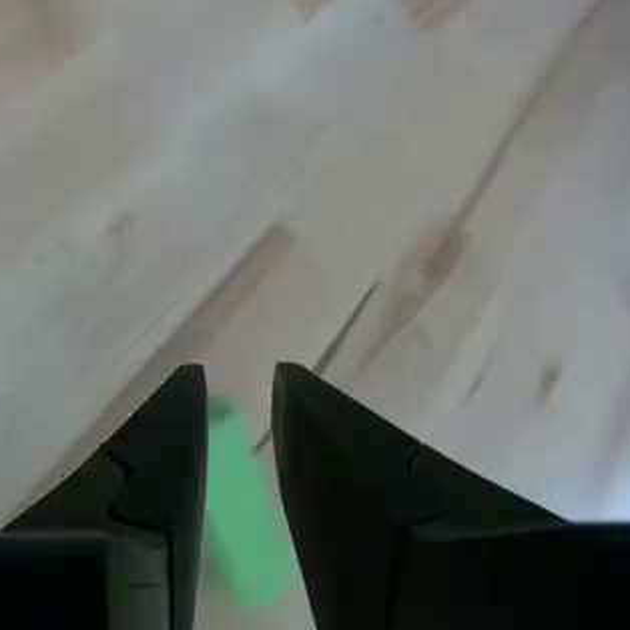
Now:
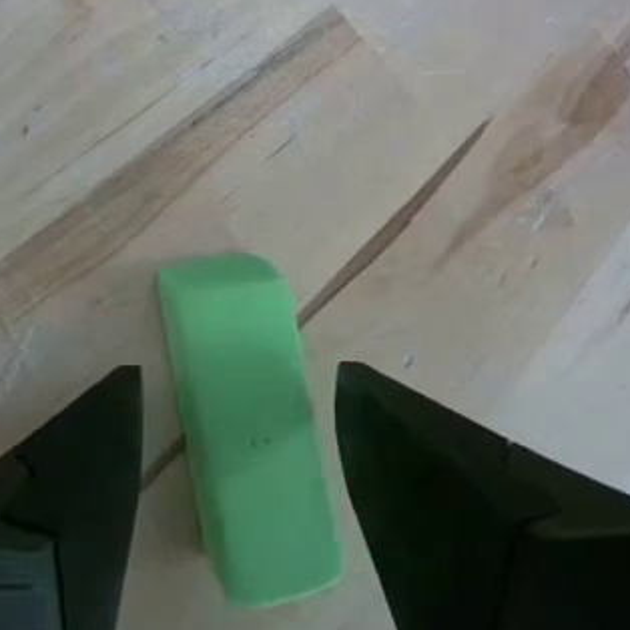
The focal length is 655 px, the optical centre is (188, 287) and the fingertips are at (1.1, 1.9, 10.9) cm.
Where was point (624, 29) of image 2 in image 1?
[459, 205]
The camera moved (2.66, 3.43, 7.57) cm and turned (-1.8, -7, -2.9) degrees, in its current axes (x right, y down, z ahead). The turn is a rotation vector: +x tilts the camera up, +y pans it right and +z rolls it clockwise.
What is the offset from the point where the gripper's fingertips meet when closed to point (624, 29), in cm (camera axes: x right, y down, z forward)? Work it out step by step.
In image 1: (459, 205)
Lens distortion: small
Corrected for the turn = (459, 205) rotated by (1.8, 7, 2.9) degrees = (564, 195)
Disparity in y = 195 - 29 = 166 px
Pixels from centre = 195 - 287 = -92 px
Depth = (focal length * move down - pixels from centre * move ahead) / disparity = (655 * 3.43 - (-92) * 7.57) / 166 = (2246.65 - (-696.44)) / 166 = 2943.09 / 166 = 17.7 cm
Right of the camera ~ 11.9 cm
Down from the camera ~ -7.1 cm
From the fingertips = (right, down, depth) - fingertips = (11.9, -7.1, 17.7) - (1.1, 1.9, 10.9) = (10.8, -9.0, 6.8) cm
Would the fingertips close on that exact spot? no
